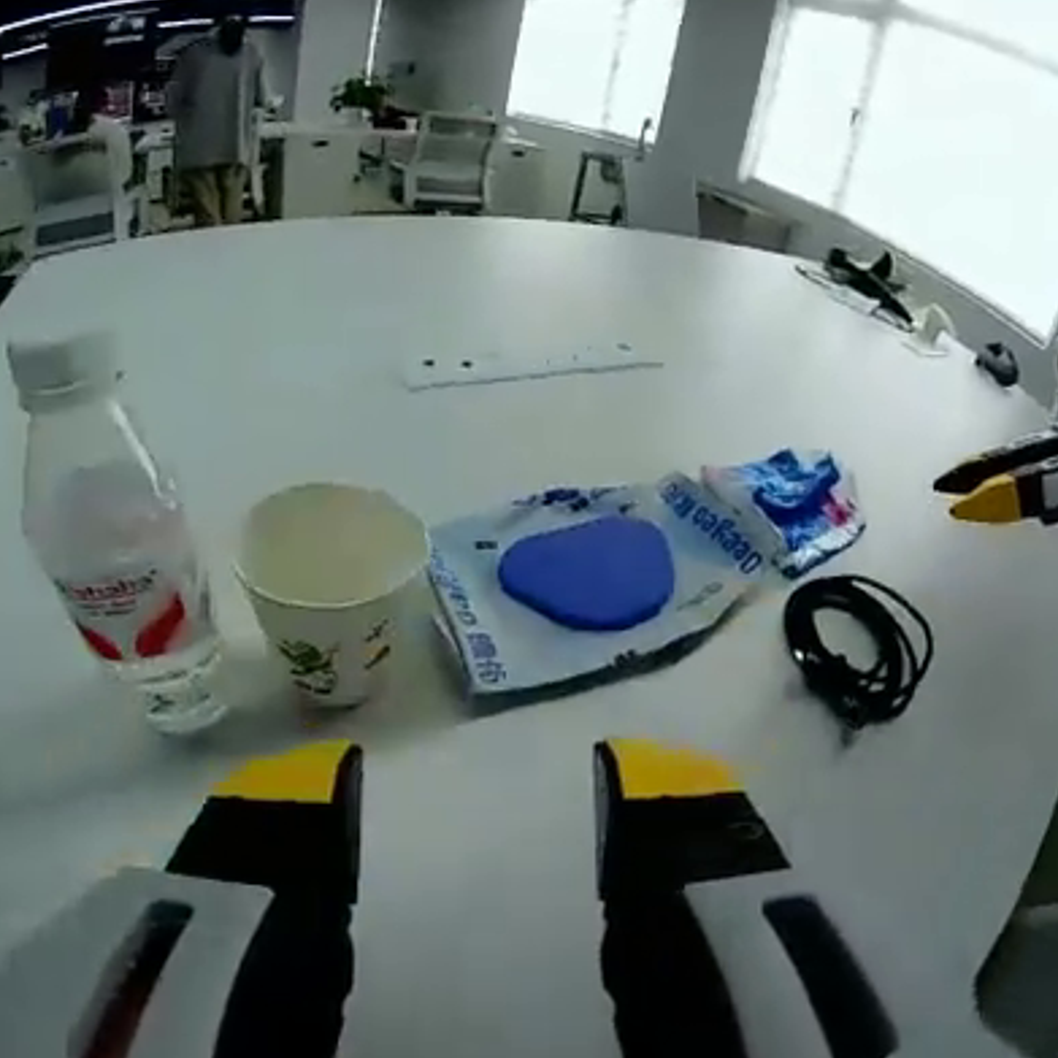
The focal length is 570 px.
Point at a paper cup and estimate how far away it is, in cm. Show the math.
Pixel: (334, 553)
Edges: (289, 671), (355, 488)
Span in the image = sqrt((355 - 289)^2 + (671 - 488)^2) = 195 px
Physical span ≈ 7.8 cm
Depth = focal length * physical span / span in the image = 570 * 7.8 / 195 = 22.8 cm
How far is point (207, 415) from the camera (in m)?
0.39
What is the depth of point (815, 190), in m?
2.11
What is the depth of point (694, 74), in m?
2.36
